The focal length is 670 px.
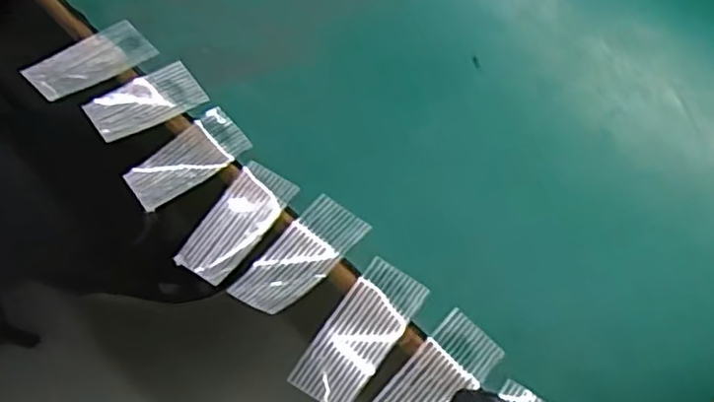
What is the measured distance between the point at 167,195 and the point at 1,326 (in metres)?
0.83

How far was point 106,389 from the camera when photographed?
4.115 feet

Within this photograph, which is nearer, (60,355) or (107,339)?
(107,339)

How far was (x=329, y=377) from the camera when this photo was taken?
203mm

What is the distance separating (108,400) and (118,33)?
3.858 feet

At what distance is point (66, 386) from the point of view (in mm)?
1164

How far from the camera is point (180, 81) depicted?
0.24 metres

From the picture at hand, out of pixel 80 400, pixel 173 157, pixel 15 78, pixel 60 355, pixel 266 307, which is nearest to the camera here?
pixel 266 307

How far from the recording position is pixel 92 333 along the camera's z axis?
37.28 inches

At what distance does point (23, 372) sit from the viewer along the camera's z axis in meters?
1.06

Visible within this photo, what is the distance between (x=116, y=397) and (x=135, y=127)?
1169 millimetres

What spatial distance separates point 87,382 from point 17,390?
0.523 feet

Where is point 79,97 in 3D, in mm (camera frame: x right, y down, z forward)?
(-97, -37, 237)

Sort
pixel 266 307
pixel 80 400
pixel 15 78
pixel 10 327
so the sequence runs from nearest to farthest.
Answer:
1. pixel 266 307
2. pixel 15 78
3. pixel 10 327
4. pixel 80 400

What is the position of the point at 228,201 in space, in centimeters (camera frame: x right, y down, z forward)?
(-4.4, 0.0, 23.2)

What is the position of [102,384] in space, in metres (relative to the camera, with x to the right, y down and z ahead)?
(-0.471, 0.340, 1.246)

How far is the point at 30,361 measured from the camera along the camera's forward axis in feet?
3.55

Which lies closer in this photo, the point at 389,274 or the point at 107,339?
the point at 389,274

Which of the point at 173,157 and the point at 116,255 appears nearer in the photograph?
the point at 173,157

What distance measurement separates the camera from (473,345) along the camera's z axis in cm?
20.7

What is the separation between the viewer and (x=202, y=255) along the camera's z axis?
0.22 metres

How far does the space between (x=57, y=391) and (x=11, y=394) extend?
4.42 inches

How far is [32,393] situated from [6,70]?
71.2 cm
